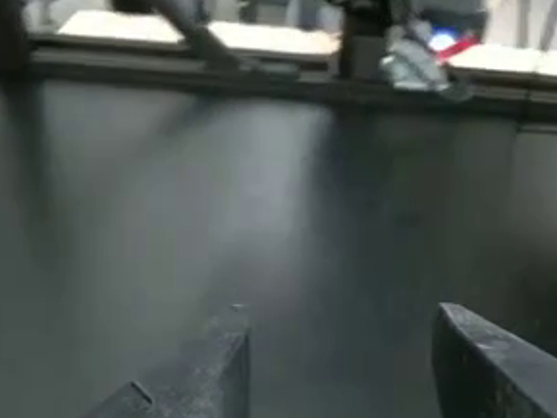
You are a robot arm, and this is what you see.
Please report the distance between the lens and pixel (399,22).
Roughly 607 mm.
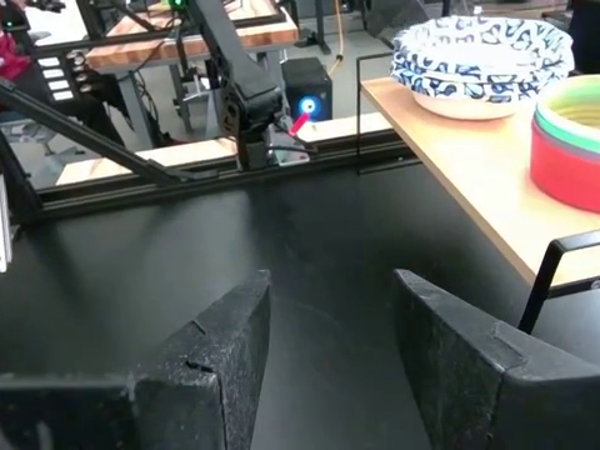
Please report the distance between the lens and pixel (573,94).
Roughly 330 mm.
